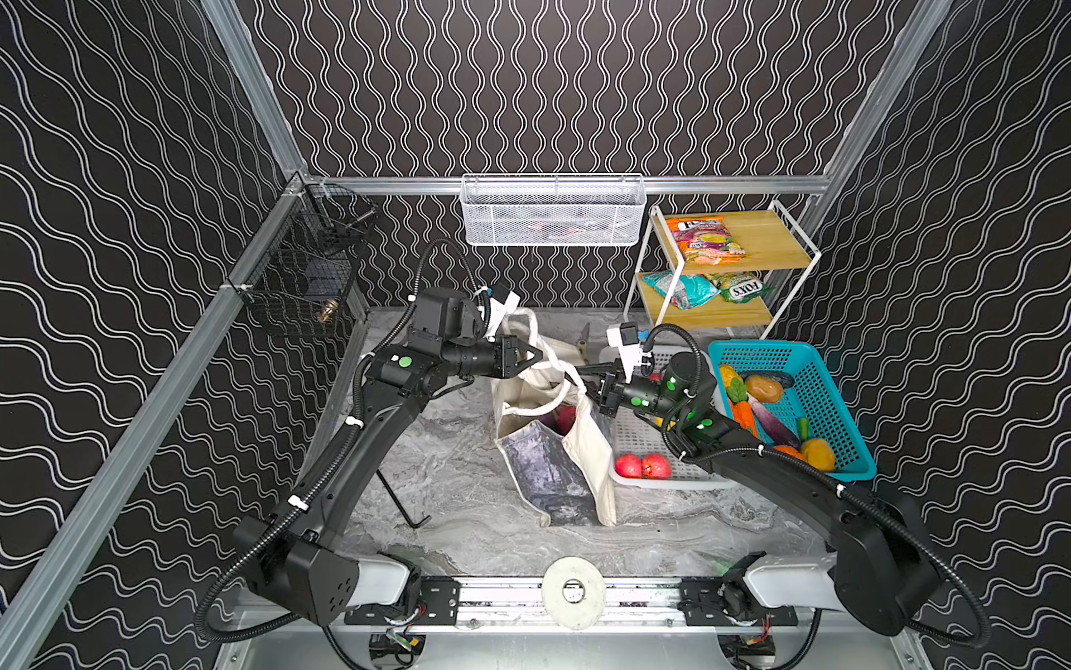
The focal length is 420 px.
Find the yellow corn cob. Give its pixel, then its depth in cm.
(729, 373), 102.1 cm
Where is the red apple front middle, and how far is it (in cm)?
(655, 466), 86.7 cm
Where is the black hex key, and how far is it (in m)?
(381, 474), 0.913 m
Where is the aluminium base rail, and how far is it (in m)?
(507, 602), 0.772 m
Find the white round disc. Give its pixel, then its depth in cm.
(570, 616), 74.2 cm
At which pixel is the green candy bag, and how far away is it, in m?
(741, 287), 1.019 m
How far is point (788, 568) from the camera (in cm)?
57.7
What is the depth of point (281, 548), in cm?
38.8
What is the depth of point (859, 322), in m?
0.861
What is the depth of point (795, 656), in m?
0.703
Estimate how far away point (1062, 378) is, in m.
0.517
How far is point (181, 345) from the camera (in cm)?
63.3
